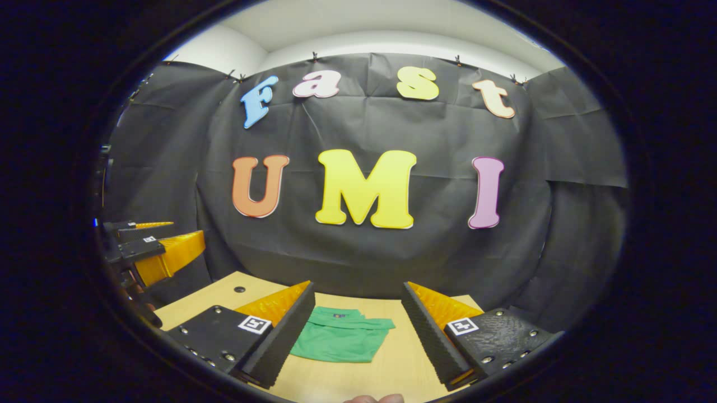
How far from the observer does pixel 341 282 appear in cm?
65.7

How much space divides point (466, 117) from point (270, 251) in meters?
1.098

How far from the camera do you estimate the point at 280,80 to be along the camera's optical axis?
2.270ft

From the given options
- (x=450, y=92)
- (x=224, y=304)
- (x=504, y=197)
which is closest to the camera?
(x=224, y=304)

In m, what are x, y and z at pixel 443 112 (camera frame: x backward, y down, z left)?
(-0.624, -0.472, -0.369)

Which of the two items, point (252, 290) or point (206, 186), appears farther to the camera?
point (206, 186)

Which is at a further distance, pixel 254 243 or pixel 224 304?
pixel 254 243

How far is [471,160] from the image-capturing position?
0.595m

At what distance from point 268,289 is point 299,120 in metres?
0.850

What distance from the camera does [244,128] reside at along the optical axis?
69.9 centimetres

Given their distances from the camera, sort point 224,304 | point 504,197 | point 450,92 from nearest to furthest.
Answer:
1. point 224,304
2. point 504,197
3. point 450,92

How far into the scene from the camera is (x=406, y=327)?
457 millimetres

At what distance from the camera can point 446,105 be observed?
2.047ft

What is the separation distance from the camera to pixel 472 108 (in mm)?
605

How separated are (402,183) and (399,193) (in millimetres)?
45

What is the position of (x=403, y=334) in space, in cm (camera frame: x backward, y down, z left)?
(-41.9, 46.1, -14.0)

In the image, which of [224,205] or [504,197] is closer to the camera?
[504,197]

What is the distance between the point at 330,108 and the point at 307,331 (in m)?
0.965

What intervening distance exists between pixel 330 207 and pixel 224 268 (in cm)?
72.6

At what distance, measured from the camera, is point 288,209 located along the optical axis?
67.3cm

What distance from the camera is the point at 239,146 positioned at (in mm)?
699

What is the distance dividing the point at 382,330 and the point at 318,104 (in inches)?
40.69

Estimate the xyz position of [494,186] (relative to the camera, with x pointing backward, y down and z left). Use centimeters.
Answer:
(-56.6, -9.1, -54.3)
